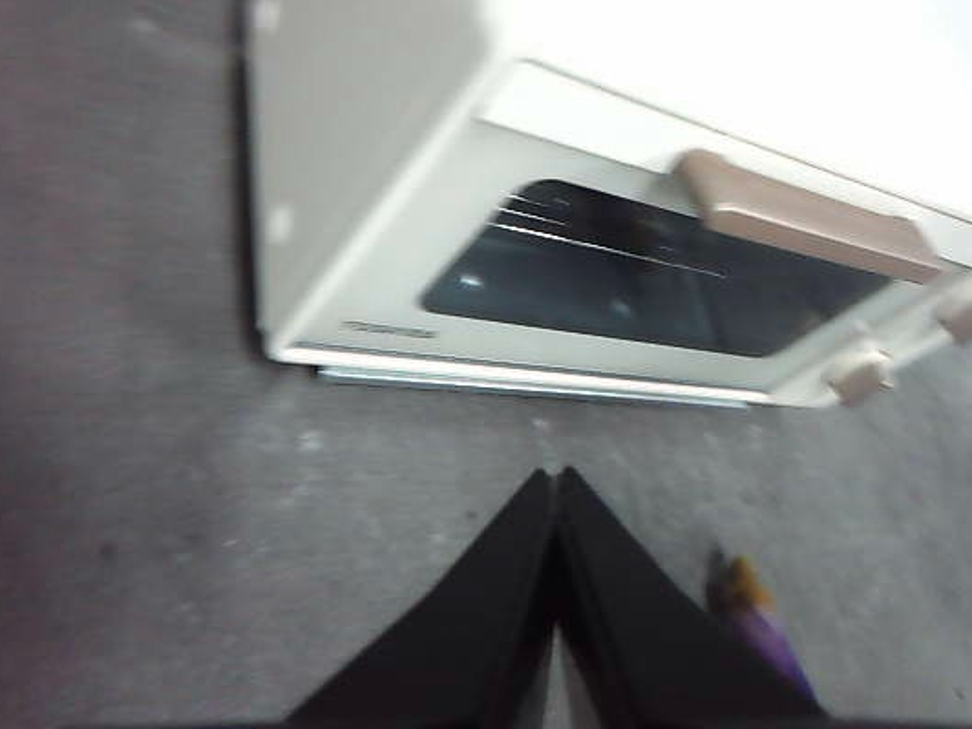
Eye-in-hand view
Question: Give the sideways, vertical and forward/back distances from the fingertips to the oven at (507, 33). Roughly is fine. Spell it out.
Answer: Fourteen millimetres to the left / fifty-eight millimetres up / one hundred twenty-six millimetres forward.

Question: How far in the gripper's pointing direction does the eggplant lie beyond the fingertips? Roughly is fine. Spell it out.
Answer: Two hundred twenty-two millimetres.

Question: What's the planar correction from the current tool axis to the eggplant? Roughly is fine. Spell it out.
Answer: Ninety-eight millimetres to the right / two hundred twenty-nine millimetres down.

